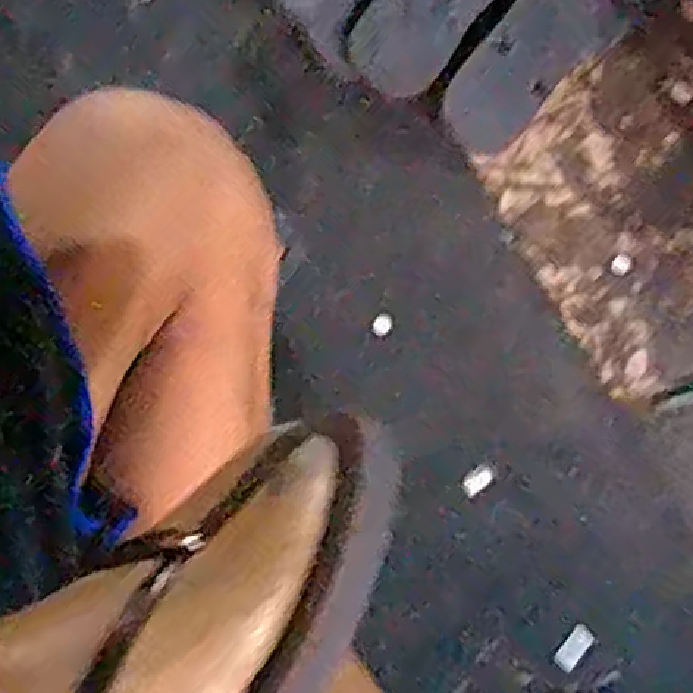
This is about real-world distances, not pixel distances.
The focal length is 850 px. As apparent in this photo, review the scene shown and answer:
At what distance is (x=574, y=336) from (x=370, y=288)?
0.149 metres

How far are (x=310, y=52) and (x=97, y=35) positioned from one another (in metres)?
0.174

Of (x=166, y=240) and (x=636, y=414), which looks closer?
(x=166, y=240)

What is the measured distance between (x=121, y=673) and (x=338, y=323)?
38.8 cm

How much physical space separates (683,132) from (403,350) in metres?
0.283

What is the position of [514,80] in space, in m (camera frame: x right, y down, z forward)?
(0.129, -0.205, 0.639)

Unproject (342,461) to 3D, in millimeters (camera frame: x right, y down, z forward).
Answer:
(-1, 32, 243)

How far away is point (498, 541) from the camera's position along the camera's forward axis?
1.903 ft

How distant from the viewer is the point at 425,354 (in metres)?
0.596

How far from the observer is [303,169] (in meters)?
0.612

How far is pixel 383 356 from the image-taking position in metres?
0.591

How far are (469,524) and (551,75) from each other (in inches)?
13.49

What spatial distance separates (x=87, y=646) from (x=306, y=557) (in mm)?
60

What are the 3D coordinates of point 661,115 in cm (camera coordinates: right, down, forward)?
(24.4, -18.0, 65.6)

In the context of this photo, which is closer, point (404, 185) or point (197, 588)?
point (197, 588)

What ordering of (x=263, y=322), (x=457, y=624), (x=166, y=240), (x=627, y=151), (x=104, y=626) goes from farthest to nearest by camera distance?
(x=627, y=151) > (x=457, y=624) > (x=263, y=322) > (x=166, y=240) > (x=104, y=626)

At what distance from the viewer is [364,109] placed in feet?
2.038

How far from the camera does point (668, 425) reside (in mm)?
608

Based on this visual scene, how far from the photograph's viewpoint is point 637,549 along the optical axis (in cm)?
59.4

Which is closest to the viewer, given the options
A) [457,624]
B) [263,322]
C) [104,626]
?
[104,626]

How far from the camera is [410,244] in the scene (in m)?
0.613

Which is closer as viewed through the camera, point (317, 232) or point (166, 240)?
point (166, 240)

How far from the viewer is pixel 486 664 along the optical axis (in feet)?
1.857
